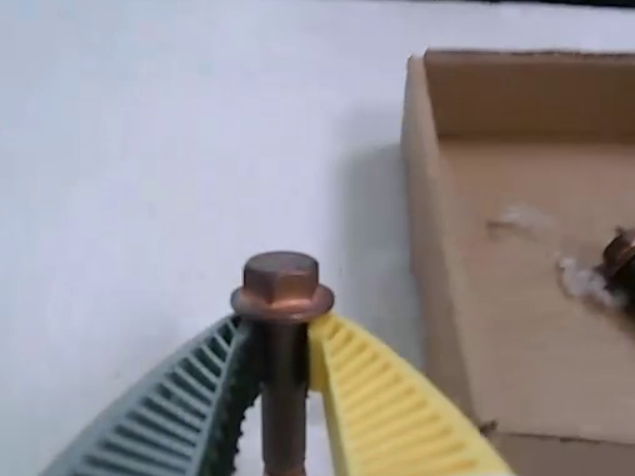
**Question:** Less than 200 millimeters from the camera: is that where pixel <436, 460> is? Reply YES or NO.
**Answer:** YES

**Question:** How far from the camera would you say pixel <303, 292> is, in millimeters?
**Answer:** approx. 121 millimeters

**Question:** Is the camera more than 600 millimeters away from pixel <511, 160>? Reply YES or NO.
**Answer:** NO

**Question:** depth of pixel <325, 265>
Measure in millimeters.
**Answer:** approx. 234 millimeters

